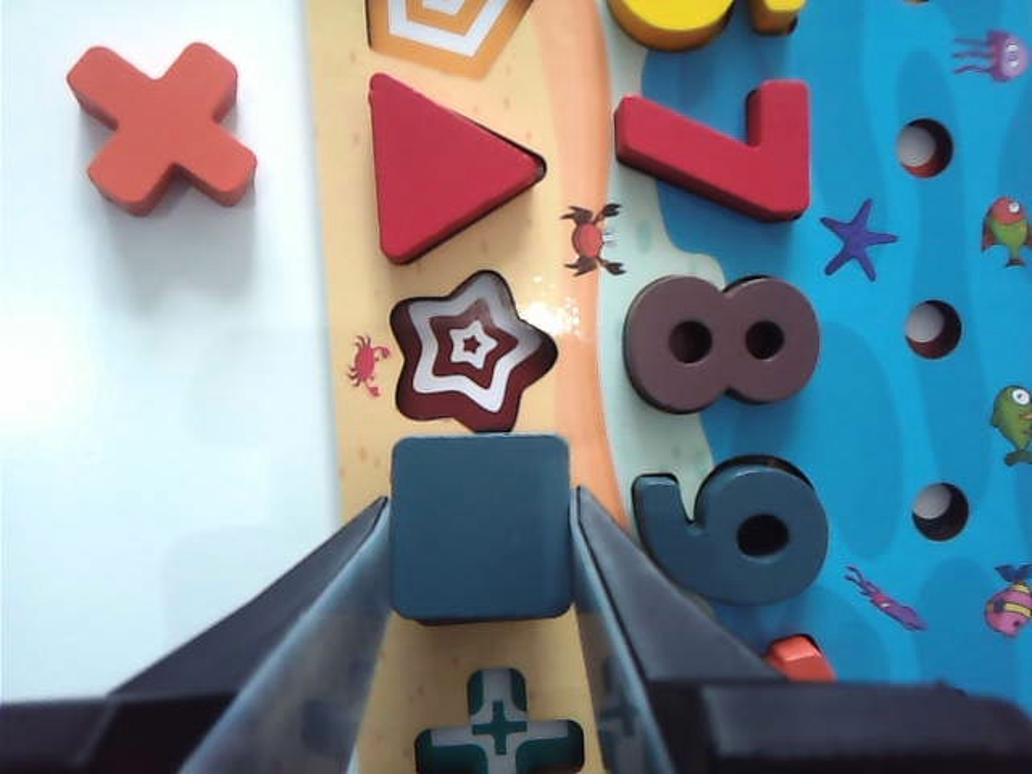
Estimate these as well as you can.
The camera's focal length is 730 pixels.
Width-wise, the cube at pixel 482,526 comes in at 1.1 inches.
